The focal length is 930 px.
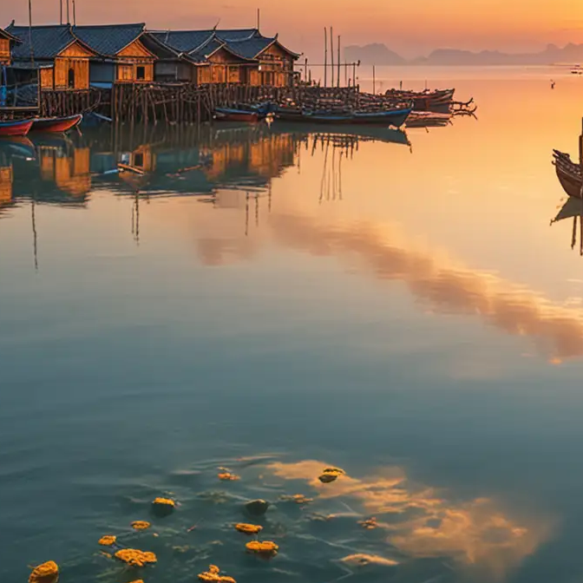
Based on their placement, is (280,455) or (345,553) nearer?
(345,553)

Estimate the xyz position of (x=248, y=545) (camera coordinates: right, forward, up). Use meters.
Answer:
(-0.45, 10.13, -2.73)

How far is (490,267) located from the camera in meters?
24.6

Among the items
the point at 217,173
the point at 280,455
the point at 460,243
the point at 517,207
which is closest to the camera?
the point at 280,455

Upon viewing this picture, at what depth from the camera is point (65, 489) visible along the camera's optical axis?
38.1 feet

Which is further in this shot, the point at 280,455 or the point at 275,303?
the point at 275,303

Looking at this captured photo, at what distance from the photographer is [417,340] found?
58.0 ft

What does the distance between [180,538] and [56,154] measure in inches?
1647

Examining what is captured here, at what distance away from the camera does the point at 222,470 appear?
12021 millimetres

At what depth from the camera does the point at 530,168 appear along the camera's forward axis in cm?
4933

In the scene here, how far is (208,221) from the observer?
101 ft

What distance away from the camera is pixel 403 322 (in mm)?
18913

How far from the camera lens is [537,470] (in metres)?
12.2

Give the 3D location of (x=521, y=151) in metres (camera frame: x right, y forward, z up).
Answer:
(14.77, 58.83, 8.97)

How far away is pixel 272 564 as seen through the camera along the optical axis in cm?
986

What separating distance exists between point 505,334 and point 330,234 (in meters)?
11.5

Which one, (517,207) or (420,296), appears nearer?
(420,296)

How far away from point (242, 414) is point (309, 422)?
1018 millimetres

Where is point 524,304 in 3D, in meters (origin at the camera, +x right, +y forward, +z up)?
(5.26, 20.74, -0.30)

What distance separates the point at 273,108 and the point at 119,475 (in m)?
63.0

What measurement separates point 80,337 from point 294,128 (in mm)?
55014

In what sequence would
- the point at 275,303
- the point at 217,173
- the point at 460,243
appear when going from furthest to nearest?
1. the point at 217,173
2. the point at 460,243
3. the point at 275,303

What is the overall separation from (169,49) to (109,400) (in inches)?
2374
